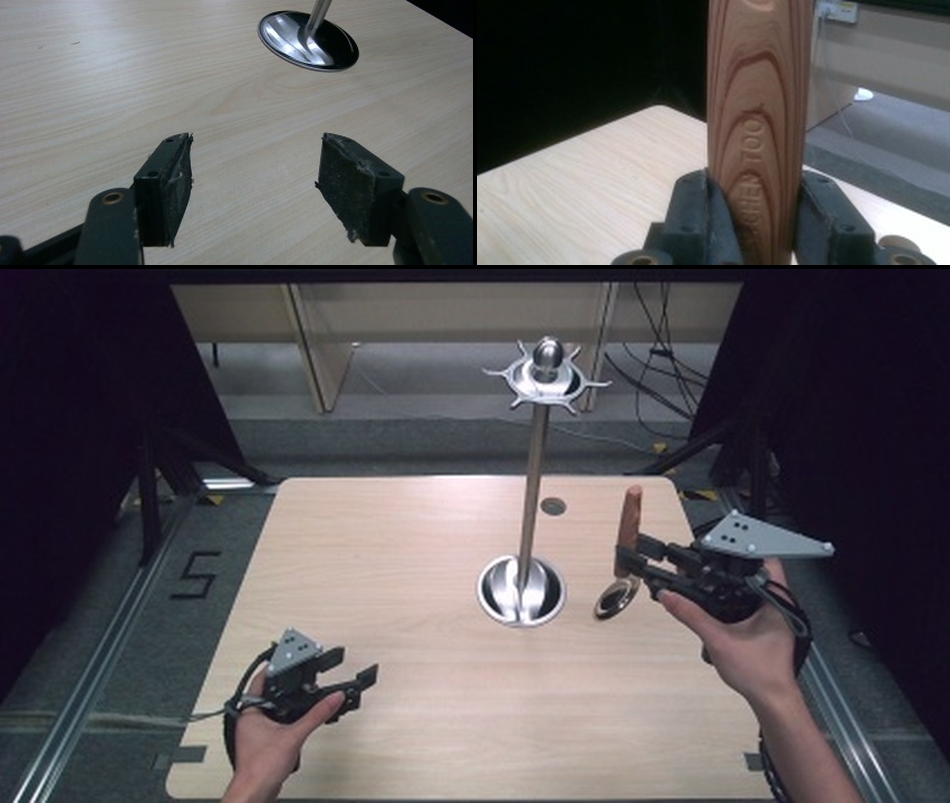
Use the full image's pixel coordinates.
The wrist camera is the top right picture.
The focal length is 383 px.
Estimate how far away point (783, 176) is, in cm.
9.3
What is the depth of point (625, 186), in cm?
56.3
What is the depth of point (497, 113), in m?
1.053
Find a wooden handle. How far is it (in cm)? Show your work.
Pixel: (758, 150)
Edge pixels: (708, 151), (803, 151)
Span in the image = 803 - 708 = 95 px
True span ~ 2.3 cm
Distance = focal length * true span / span in the image = 383 * 2.3 / 95 = 9.3 cm
